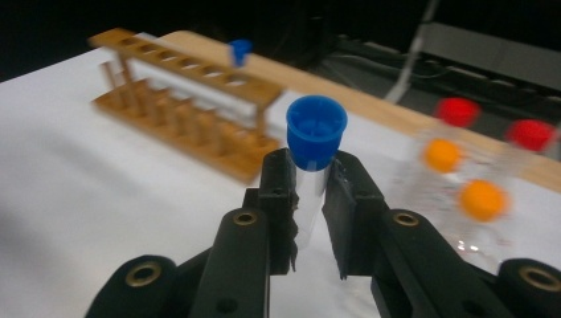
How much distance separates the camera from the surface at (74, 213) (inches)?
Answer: ~10.3in
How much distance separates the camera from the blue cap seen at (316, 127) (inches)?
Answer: ~2.8in
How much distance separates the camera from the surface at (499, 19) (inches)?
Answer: ~58.0in
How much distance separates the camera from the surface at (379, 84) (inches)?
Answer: ~66.6in
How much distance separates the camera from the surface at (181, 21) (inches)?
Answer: ~56.9in
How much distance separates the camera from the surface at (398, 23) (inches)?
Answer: ~74.3in
